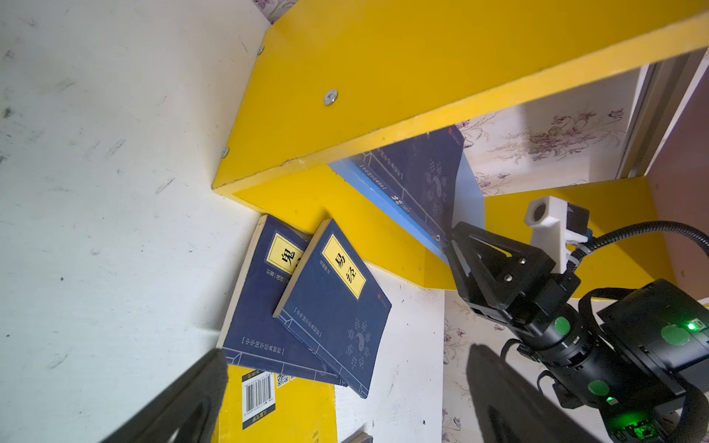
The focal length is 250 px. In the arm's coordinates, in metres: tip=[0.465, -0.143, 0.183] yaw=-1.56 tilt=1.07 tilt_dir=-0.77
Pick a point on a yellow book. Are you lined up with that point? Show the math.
Yellow book: at (274, 408)
Where the gripper would land, going straight down: (174, 318)
Offset right in the image: about 0.085 m
Offset up in the image: about -0.084 m
Image right, in the arm's axes = (cos(yaw), sin(yaw)) = (cos(-1.56), sin(-1.56)) = (0.011, -1.000)
Image up, in the arm's axes = (-sin(yaw), cos(yaw)) = (1.000, 0.011)
Move = offset right * image right + offset up * image up = 0.085 * (0.011, -1.000) + (-0.084) * (1.000, 0.011) = (-0.083, -0.086) m
Goal = tip + move = (0.465, -0.143) + (-0.083, -0.086) = (0.382, -0.229) m
Length of the move = sqrt((-0.083)^2 + (-0.086)^2) = 0.120 m
Lined up (within 0.02 m)? 0.120 >= 0.02, so no
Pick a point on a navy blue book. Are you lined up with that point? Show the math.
Navy blue book: at (333, 308)
Where the gripper would land, going straight down: (174, 318)
Offset right in the image: about 0.158 m
Offset up in the image: about -0.007 m (measured in the arm's xy plane; from this camera angle, the point appears above the landing spot)
Image right, in the arm's axes = (cos(yaw), sin(yaw)) = (cos(-1.56), sin(-1.56)) = (0.011, -1.000)
Image up, in the arm's axes = (-sin(yaw), cos(yaw)) = (1.000, 0.011)
Move = offset right * image right + offset up * image up = 0.158 * (0.011, -1.000) + (-0.007) * (1.000, 0.011) = (-0.005, -0.158) m
Goal = tip + move = (0.465, -0.143) + (-0.005, -0.158) = (0.460, -0.301) m
Length of the move = sqrt((-0.005)^2 + (-0.158)^2) = 0.158 m
Lined up (within 0.02 m)? 0.158 >= 0.02, so no
